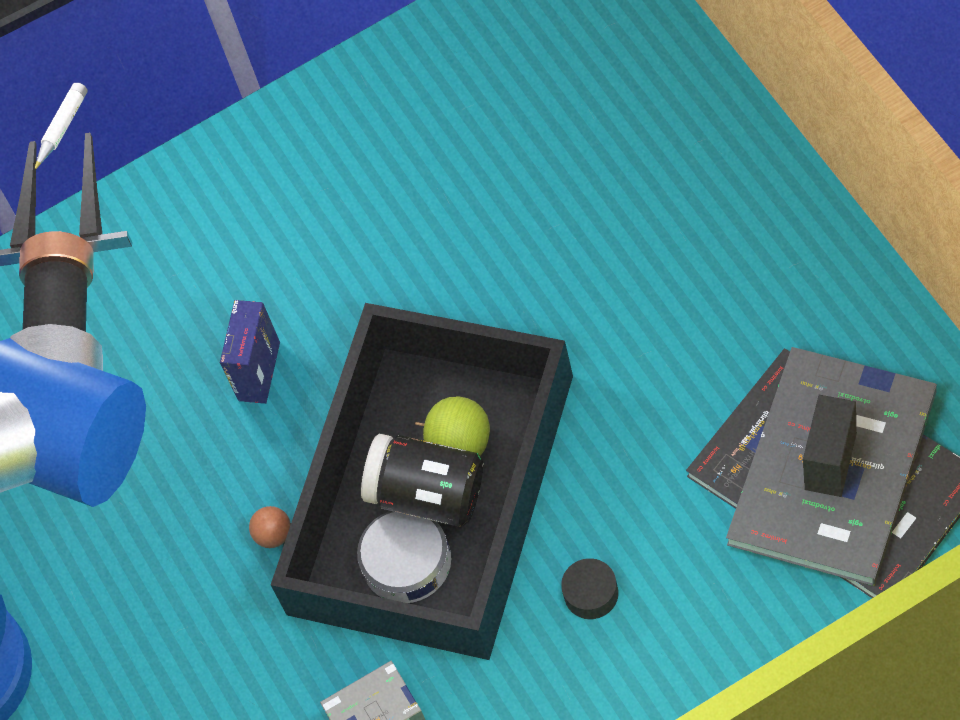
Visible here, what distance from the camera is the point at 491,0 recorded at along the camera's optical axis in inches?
110.94

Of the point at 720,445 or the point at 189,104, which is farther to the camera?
the point at 189,104

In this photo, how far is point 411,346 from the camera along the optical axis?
2619 mm

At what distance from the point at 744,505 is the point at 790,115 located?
0.441 m

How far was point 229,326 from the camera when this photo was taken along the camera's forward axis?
258.2 cm

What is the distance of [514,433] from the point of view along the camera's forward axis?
2.580 meters

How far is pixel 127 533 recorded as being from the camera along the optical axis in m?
2.590

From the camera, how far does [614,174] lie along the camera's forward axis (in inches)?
106.32

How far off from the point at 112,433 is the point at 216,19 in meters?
1.438

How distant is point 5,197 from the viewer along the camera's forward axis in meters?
3.774

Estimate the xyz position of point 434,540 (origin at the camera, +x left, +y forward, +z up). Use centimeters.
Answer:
(4.2, 250.1, -16.8)

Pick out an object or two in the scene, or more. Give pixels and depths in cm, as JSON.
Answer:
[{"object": "cap", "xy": [589, 588], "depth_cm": 247.3}, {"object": "book", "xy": [871, 478], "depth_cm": 247.6}]

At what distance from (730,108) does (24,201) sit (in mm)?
755

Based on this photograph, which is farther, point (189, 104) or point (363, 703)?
point (189, 104)

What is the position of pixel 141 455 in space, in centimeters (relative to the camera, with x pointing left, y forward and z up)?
(33.1, 262.7, -9.3)

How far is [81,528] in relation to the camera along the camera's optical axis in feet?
8.529

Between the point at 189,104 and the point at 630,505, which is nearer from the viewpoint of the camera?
the point at 630,505

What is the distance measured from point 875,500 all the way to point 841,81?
0.389 meters
